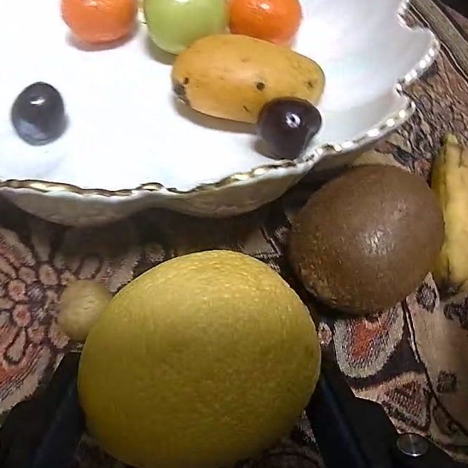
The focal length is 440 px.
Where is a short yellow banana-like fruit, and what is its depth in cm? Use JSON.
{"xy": [456, 171], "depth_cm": 18.4}
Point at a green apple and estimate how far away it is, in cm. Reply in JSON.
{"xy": [184, 6], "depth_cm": 20.4}
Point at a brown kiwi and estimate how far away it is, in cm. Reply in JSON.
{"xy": [365, 238], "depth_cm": 14.4}
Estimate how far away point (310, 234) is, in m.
0.153
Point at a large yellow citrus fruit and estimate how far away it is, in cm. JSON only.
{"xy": [199, 367], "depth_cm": 8.9}
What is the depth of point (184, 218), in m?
0.192
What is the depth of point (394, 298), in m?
0.148
